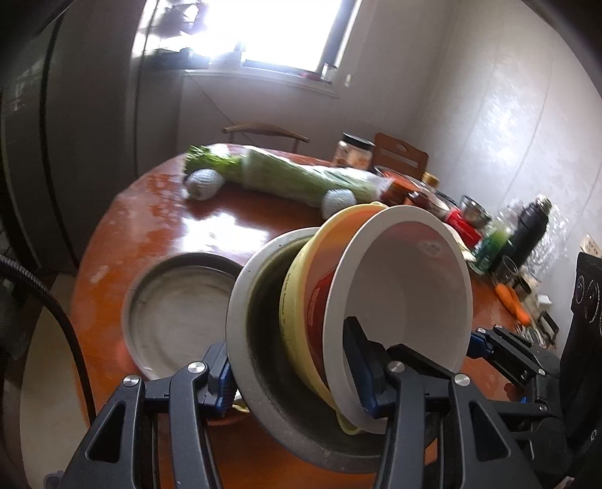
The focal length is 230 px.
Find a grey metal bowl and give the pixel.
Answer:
(256, 339)

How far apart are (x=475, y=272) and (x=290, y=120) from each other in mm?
1239

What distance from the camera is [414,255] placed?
128 mm

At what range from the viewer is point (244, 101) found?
1059 mm

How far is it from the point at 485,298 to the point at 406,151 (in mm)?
1145

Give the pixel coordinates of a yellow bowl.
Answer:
[301, 286]

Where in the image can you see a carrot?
[512, 305]

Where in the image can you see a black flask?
[531,233]

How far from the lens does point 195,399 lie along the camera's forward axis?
0.201 ft

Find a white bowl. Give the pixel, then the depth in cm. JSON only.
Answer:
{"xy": [406, 286], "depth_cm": 14.2}

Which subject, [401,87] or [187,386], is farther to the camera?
[401,87]

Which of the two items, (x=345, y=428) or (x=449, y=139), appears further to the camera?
(x=449, y=139)

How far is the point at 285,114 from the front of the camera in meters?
1.16

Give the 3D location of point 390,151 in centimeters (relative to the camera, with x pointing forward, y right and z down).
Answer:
(120.1, 55.3, -67.4)

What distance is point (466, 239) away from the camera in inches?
20.96

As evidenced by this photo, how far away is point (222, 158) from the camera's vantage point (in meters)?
0.40

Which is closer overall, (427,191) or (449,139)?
(427,191)

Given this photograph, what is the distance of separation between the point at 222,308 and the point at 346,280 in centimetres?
15.7

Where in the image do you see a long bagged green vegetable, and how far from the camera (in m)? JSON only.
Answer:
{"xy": [301, 181], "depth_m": 0.409}

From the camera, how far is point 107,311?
185mm

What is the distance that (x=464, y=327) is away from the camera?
111 mm

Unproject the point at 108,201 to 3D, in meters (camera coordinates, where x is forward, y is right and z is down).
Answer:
(0.662, -0.757, -0.245)

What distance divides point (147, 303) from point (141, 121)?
85.4cm
